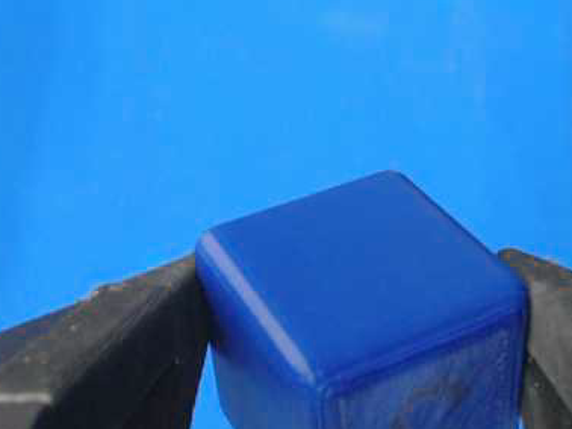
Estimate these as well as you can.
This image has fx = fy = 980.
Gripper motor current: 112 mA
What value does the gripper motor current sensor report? 112 mA
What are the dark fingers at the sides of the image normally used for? They are normally used for grasping and holding objects.
Depth-wise, the block at column 365, row 378 or the spot at column 556, row 200: which comes first? The block at column 365, row 378.
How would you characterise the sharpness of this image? The image is somewhat soft and lacks fine detail.
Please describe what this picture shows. A dark blue block with rounded edges is positioned between two dark gripper fingers against a bright blue background.
